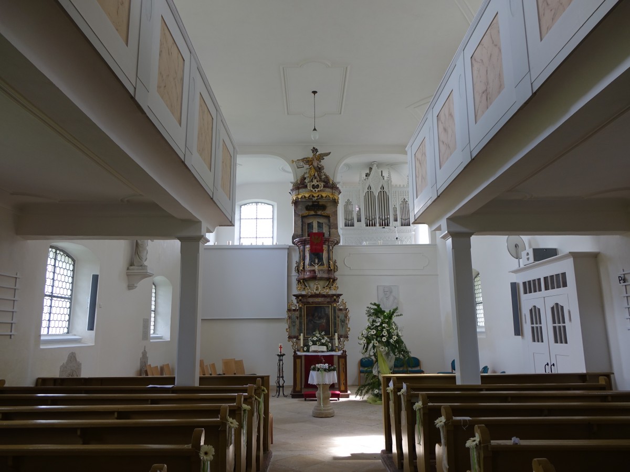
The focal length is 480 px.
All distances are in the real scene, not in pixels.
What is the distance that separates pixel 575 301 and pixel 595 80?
508 cm

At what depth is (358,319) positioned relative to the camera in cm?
1369

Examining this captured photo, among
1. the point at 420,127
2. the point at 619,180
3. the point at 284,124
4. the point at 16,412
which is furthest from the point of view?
the point at 284,124

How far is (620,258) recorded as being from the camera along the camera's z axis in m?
6.68

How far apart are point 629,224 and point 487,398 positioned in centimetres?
341

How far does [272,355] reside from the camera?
13430mm

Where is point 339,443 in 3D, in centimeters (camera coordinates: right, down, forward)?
(35, 296, 681)

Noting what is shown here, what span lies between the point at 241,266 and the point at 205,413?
9903 mm

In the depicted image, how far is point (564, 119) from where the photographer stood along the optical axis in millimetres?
3209

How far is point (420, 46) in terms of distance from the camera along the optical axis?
959 centimetres

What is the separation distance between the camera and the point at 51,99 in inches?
109

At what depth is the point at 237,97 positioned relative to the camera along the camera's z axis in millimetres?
11484

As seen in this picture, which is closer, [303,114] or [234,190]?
[234,190]

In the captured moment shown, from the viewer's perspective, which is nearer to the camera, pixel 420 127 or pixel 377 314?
pixel 420 127

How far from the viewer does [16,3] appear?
2.22 m

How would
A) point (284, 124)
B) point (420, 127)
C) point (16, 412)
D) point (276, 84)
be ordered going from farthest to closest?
point (284, 124) → point (276, 84) → point (420, 127) → point (16, 412)

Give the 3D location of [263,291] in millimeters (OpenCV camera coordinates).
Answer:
(-1477, 1582, 13664)

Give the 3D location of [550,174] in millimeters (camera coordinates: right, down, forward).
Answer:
(2442, -640, 4961)

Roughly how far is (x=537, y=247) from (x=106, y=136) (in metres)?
7.86

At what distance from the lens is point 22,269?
249 inches

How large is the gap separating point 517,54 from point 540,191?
2495mm

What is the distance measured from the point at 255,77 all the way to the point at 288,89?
896 millimetres

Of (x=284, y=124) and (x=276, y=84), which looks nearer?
(x=276, y=84)
